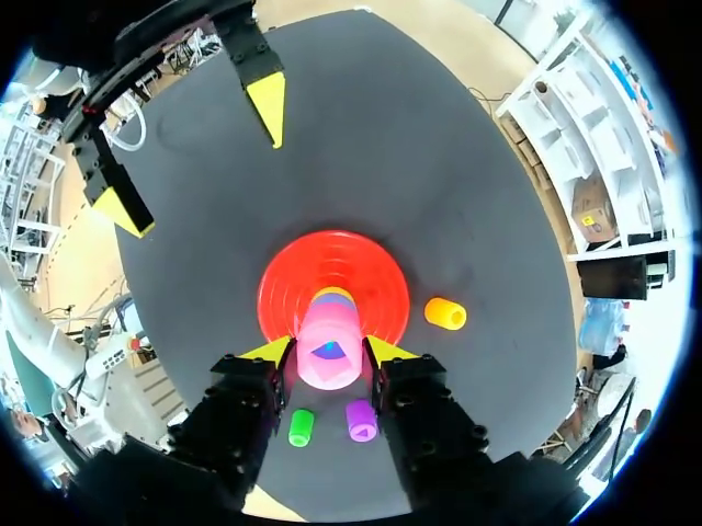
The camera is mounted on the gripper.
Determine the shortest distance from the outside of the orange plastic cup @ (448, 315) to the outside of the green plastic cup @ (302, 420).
18 cm.
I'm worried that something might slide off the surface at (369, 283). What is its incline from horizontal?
3°.
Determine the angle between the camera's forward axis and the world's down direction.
3°.
